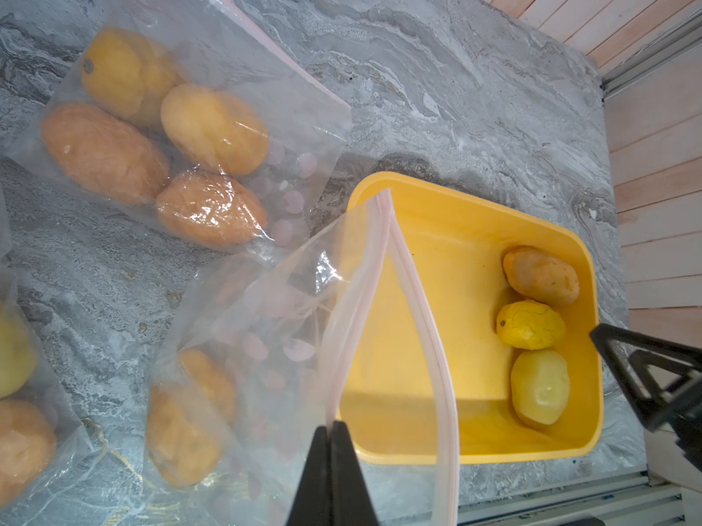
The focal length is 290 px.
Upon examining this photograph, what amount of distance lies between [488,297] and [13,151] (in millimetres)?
515

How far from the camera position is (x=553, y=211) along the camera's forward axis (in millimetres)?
500

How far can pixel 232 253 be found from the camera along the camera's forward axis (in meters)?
0.281

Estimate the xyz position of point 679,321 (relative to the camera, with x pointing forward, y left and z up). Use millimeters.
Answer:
(539, -554, -94)

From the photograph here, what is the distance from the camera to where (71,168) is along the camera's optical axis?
20.3cm

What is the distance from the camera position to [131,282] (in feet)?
0.806

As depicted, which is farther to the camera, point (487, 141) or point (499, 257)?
point (487, 141)

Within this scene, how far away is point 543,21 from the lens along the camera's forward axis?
550mm

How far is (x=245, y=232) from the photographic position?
256mm

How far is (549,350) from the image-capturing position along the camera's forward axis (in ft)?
1.269

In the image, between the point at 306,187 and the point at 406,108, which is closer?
the point at 306,187

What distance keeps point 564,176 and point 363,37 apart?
1.293ft

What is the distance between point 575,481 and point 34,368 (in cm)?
63.0

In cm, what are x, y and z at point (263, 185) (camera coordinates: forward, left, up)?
(30.7, 9.4, 7.6)

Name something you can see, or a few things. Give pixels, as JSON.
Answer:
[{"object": "clear zipper bag", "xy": [264, 319]}]

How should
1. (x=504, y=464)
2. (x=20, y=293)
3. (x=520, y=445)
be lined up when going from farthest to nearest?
(x=504, y=464) → (x=520, y=445) → (x=20, y=293)

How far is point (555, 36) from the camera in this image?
578mm

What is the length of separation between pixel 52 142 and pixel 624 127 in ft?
2.913
